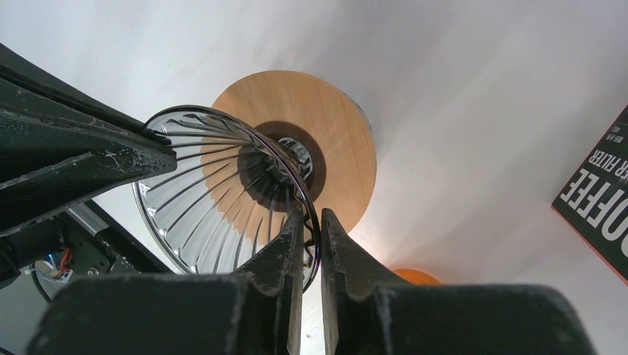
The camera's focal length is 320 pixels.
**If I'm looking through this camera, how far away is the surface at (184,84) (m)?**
0.327

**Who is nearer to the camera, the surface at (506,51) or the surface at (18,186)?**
surface at (18,186)

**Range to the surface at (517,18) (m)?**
0.233

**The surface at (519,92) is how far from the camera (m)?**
0.246

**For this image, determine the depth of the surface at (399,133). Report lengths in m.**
0.280

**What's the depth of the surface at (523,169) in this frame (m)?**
0.260

